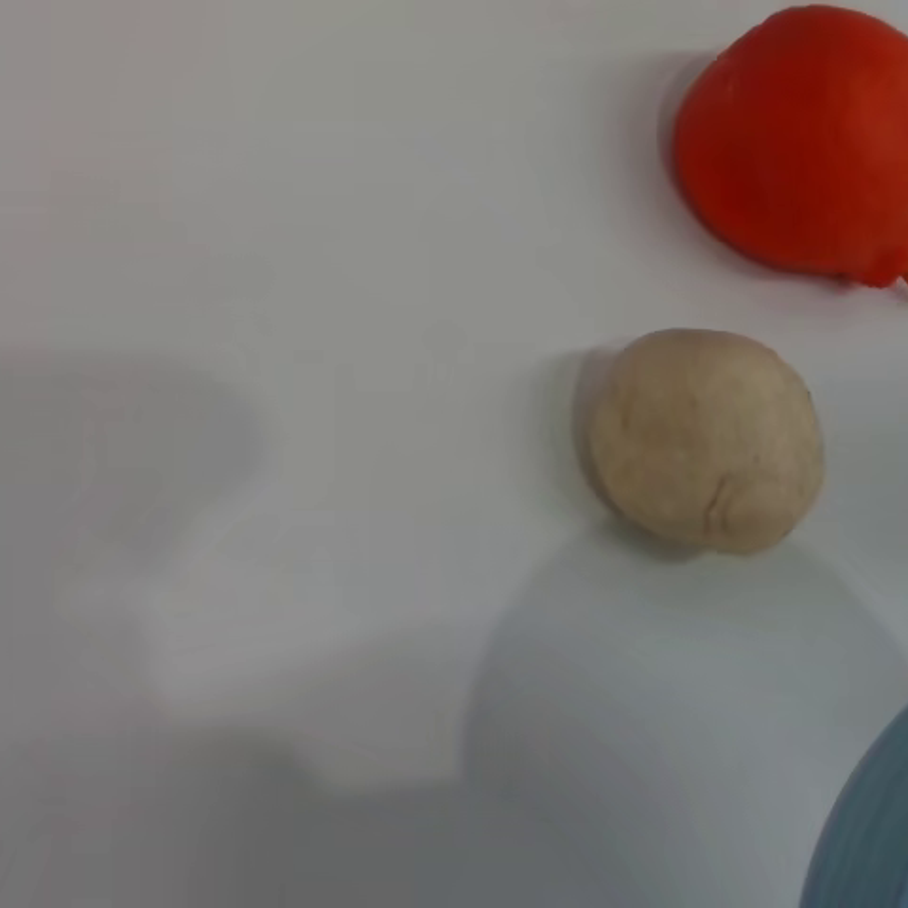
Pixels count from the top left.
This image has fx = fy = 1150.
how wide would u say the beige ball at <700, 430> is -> ~2.3 inches
